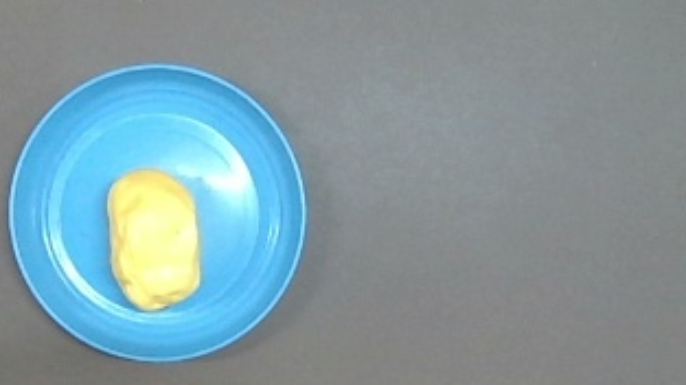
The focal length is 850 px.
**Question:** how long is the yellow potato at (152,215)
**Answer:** about 9.1 cm

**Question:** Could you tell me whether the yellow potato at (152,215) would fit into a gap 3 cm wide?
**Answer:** no

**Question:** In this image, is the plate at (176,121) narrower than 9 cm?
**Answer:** no

